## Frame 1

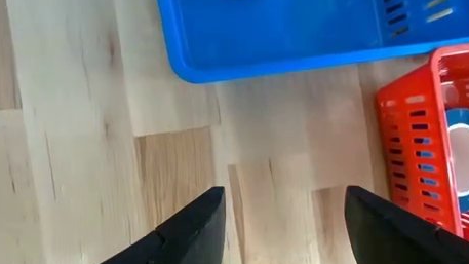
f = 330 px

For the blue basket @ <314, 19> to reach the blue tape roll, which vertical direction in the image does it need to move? Down
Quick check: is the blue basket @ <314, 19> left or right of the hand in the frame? Right
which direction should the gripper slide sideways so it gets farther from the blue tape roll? Left
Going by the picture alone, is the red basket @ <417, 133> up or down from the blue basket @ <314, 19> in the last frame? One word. Down
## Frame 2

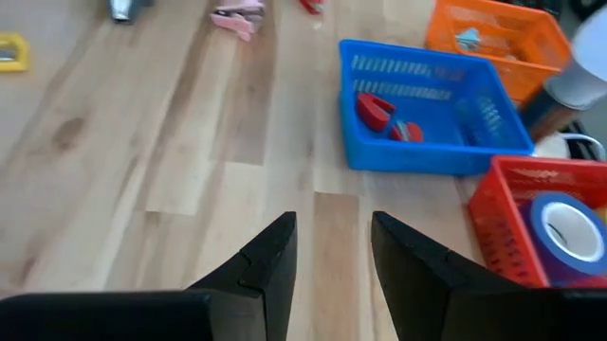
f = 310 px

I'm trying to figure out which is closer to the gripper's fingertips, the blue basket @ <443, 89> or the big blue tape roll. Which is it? The big blue tape roll
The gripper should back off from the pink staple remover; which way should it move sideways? Right
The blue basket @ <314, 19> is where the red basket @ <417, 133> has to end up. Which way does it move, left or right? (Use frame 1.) Left
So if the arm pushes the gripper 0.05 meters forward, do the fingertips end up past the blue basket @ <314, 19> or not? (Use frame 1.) No
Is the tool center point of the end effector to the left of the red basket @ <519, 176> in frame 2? Yes
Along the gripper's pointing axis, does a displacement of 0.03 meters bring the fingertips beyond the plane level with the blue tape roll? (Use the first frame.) No
